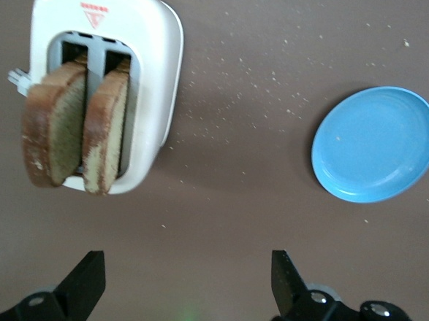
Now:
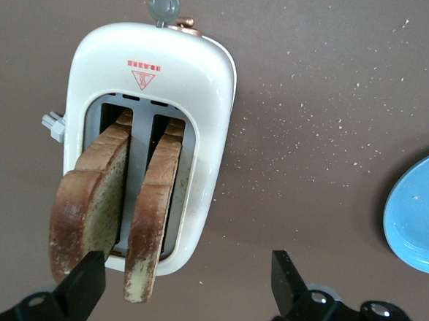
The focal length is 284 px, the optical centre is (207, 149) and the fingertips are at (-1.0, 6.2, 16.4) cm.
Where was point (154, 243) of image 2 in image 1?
[103, 132]
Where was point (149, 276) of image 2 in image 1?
[101, 161]
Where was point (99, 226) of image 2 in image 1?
[62, 136]
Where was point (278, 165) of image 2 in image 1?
[223, 114]
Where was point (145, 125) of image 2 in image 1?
[98, 59]
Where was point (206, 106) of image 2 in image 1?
[146, 40]
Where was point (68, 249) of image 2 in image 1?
[37, 141]
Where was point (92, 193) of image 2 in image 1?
[54, 100]
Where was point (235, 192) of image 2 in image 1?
[189, 140]
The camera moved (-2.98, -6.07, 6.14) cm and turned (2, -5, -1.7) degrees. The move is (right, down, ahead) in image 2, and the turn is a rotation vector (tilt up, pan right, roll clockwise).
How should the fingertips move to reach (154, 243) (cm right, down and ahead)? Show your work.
In image 1: (103, 132)
Lens distortion: small
Corrected for the turn = (103, 132) rotated by (-2, 5, 1.7) degrees = (131, 140)
Disparity in y = 140 − 243 = -103 px
Pixels from centre = 140 − 149 = -9 px
Depth = (focal length × move down − pixels from centre × move ahead) ÷ disparity = (284 × (-6.07) − (-9) × 6.14) ÷ (-103) = (-1723.88 − (-55.26)) ÷ (-103) = -1668.62 ÷ (-103) = 16.2 cm
Right of the camera = (x − centre x) × depth ÷ focal length = (154 − 207) × 16.2 ÷ 284 = -3.0 cm
Down from the camera = (y − centre y) × depth ÷ focal length = (243 − 149) × 16.2 ÷ 284 = 5.4 cm
From the fingertips = (right, down, depth) − fingertips = (-3.0, 5.4, 16.2) − (-1.0, 6.2, 16.4) = (-2.0, -0.8, -0.2) cm
Would the fingertips close on that exact spot? yes
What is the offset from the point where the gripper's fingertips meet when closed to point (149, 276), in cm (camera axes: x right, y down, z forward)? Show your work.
In image 1: (101, 161)
Lens distortion: small
Corrected for the turn = (101, 161) rotated by (-2, 5, 1.7) degrees = (128, 168)
Disparity in y = 168 − 276 = -108 px
Pixels from centre = 168 − 149 = 19 px
Depth = (focal length × move down − pixels from centre × move ahead) ÷ disparity = (284 × (-6.07) − 19 × 6.14) ÷ (-108) = (-1723.88 − 116.66) ÷ (-108) = -1840.54 ÷ (-108) = 17.0 cm
Right of the camera = (x − centre x) × depth ÷ focal length = (149 − 207) × 17.0 ÷ 284 = -3.5 cm
Down from the camera = (y − centre y) × depth ÷ focal length = (276 − 149) × 17.0 ÷ 284 = 7.6 cm
From the fingertips = (right, down, depth) − fingertips = (-3.5, 7.6, 17.0) − (-1.0, 6.2, 16.4) = (-2.5, 1.4, 0.6) cm
Would the fingertips close on that exact spot? maybe
